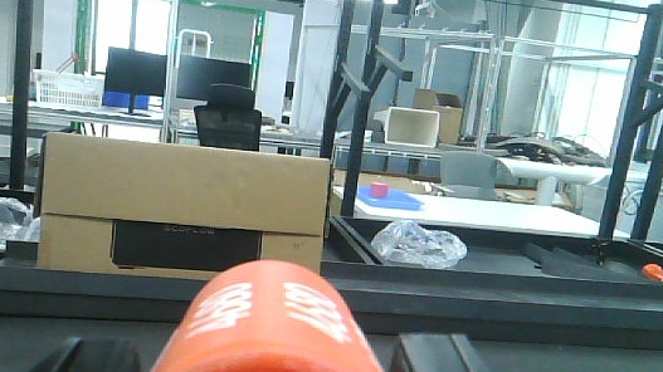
[request] With the gripper fingers opening to 50 centimeters, is the tan cardboard box at [131, 207] narrow enough to fit between them? Format: JSON
[reply] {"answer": true}
[request] Camera stays still; the tan cardboard box at [131, 207] moves. Right or left to be horizontally centred? Format: JSON
[reply] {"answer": "right"}
